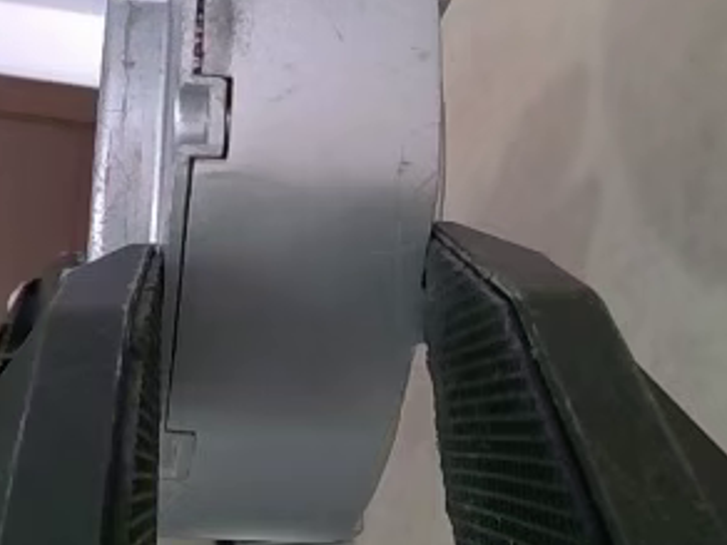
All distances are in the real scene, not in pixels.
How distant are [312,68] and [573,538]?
0.168 feet

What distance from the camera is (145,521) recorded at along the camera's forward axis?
7.3 centimetres

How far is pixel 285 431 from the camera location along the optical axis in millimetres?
103

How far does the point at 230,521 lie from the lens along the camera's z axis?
112 mm

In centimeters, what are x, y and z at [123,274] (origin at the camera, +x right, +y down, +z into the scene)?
(-2.1, 0.0, 8.3)

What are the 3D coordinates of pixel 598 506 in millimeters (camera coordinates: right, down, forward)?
(14, 15, 67)

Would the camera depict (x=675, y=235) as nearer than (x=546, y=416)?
No

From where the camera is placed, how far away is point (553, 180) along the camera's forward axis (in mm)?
267

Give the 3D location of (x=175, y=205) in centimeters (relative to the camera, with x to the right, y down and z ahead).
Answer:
(-1.8, -0.6, 9.2)

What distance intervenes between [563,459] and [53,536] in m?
0.034

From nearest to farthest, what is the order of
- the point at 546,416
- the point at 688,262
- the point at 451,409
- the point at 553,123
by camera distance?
the point at 546,416
the point at 451,409
the point at 688,262
the point at 553,123

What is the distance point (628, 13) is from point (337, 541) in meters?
0.163

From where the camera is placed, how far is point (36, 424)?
0.217 ft

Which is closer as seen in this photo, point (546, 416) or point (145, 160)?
point (546, 416)

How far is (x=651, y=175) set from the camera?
0.741 ft

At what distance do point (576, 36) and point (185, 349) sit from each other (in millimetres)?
191

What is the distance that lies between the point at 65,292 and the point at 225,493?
1.48 inches

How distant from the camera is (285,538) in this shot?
0.383 ft

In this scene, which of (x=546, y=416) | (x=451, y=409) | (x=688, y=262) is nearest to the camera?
(x=546, y=416)

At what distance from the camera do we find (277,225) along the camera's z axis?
0.096 meters

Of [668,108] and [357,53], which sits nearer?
[357,53]

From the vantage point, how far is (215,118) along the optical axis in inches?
3.70
